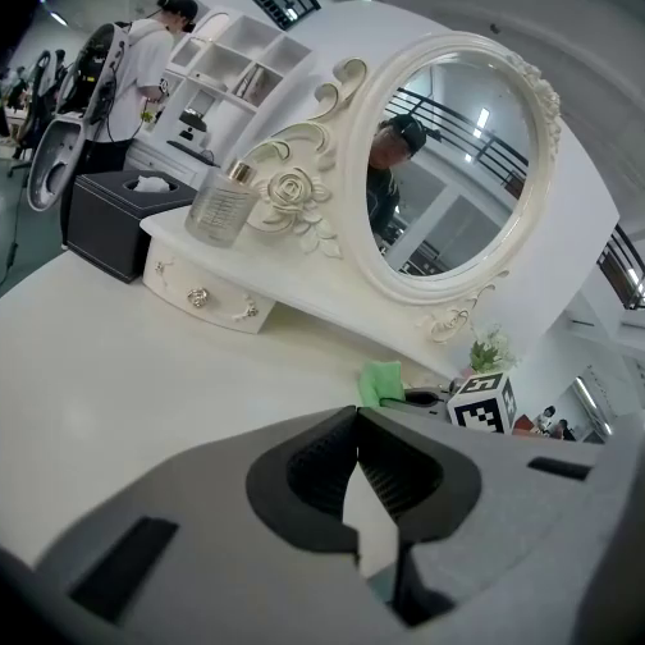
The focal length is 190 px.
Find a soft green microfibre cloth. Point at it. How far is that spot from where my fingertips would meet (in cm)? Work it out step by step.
Where the fingertips would meet: at (365, 402), depth ≈ 11.0 cm
Soft green microfibre cloth: at (379, 382), depth ≈ 31.7 cm
Ahead = object depth - fingertip depth = 31.7 - 11.0 = 20.7 cm
Right of the fingertips ≈ 3.9 cm
Down from the fingertips ≈ 6.4 cm
Straight-line distance = √(ahead² + right² + down²) = √(20.7² + 3.9² + 6.4²) = 22.0 cm
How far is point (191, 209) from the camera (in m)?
0.165
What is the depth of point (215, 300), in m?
0.202
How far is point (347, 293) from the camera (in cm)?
39.0
